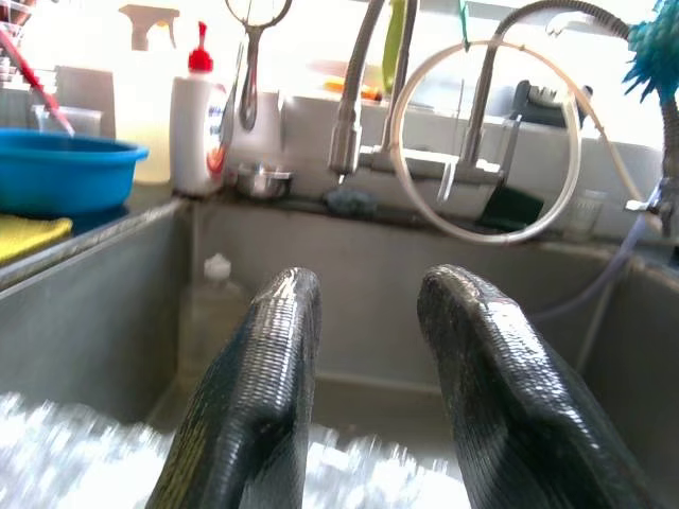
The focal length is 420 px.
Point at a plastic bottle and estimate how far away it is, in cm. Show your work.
Position in the image: (198, 98)
Edge pixels: (196, 195), (200, 22)
Span in pixels = √((200 - 196)² + (195 - 22)²) = 173 px
Real span ≈ 19.6 cm
Distance from the camera = focal length · real span / span in pixels = 420 · 19.6 / 173 = 47.6 cm
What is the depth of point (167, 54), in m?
0.492
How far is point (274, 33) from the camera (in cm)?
52.7
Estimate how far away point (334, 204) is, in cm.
51.3
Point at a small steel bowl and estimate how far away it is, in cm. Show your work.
Position in the image: (260, 182)
Edge pixels: (237, 178), (290, 187)
Span in pixels = √((290 - 237)² + (187 - 178)²) = 54 px
Real span ≈ 6.4 cm
Distance from the camera = focal length · real span / span in pixels = 420 · 6.4 / 54 = 49.8 cm
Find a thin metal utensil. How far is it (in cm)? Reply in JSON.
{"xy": [258, 23], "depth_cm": 50.0}
